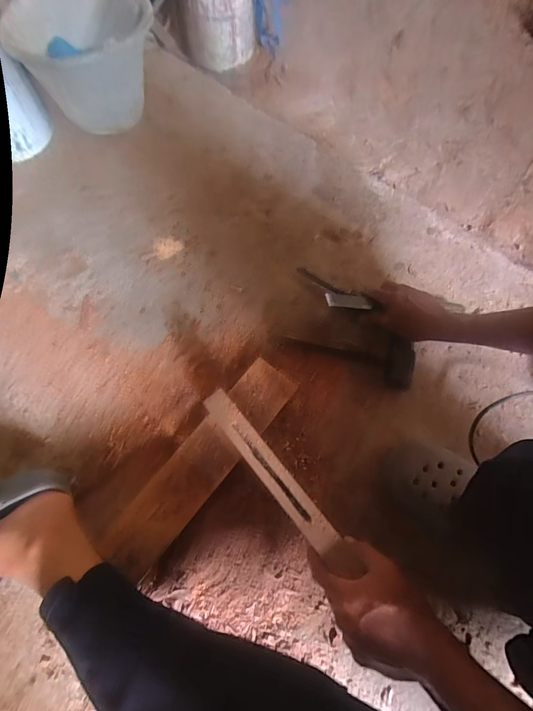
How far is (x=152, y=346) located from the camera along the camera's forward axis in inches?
23.04

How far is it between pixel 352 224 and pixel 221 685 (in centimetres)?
70.8

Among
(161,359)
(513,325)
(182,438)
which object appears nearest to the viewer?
(513,325)

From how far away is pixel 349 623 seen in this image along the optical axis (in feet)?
1.100

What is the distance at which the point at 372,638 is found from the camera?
1.052 ft

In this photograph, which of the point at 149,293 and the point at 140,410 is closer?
the point at 140,410

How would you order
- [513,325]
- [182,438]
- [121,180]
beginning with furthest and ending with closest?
[121,180]
[182,438]
[513,325]

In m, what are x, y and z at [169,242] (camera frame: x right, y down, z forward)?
(-0.193, -0.220, 0.662)

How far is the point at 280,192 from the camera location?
2.331 ft

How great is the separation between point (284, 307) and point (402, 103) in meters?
0.660

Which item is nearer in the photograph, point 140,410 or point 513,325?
point 513,325

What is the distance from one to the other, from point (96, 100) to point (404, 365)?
2.508ft

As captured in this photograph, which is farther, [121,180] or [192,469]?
[121,180]

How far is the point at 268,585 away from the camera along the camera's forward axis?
1.555ft

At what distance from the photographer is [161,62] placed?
821 millimetres

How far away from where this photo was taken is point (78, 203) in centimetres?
68.6

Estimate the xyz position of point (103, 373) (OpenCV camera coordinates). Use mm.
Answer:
(-281, 31, 568)

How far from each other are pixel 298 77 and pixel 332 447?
93.5 centimetres

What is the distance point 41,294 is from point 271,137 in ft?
1.940

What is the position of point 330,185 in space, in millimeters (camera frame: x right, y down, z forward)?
(129, -350, 725)

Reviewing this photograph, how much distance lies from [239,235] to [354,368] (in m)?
0.338

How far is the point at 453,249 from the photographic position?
0.673 metres

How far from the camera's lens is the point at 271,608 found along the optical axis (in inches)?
18.32
